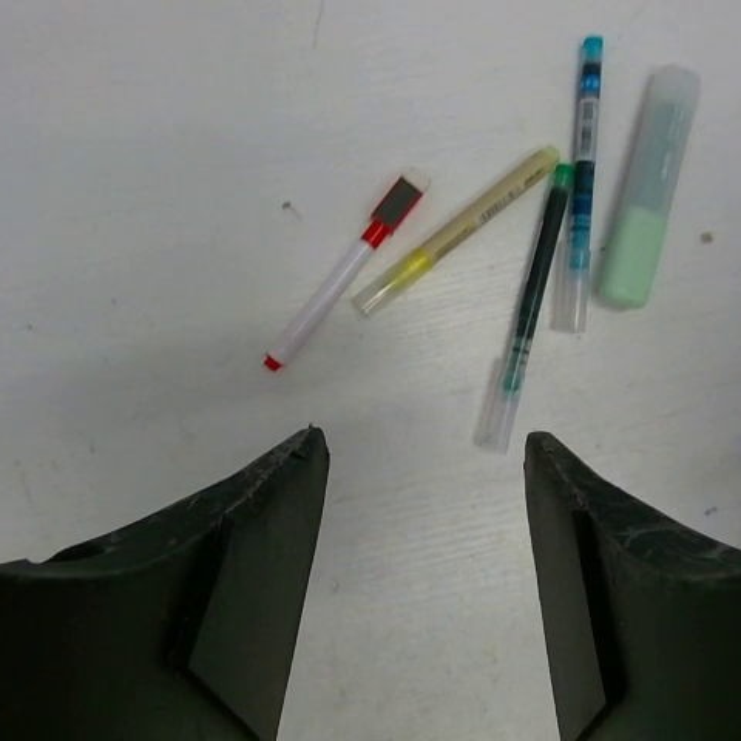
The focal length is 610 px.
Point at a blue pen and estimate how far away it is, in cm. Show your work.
Pixel: (575, 277)
Edges: (568, 331), (600, 37)
Apparent size = sqrt((600 - 568)^2 + (331 - 37)^2) = 296 px
Actual size: about 14.1 cm
Depth = focal length * actual size / apparent size = 610 * 14.1 / 296 = 29.1 cm
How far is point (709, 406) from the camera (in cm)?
31.1
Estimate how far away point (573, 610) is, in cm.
9.3
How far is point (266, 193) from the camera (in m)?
0.28
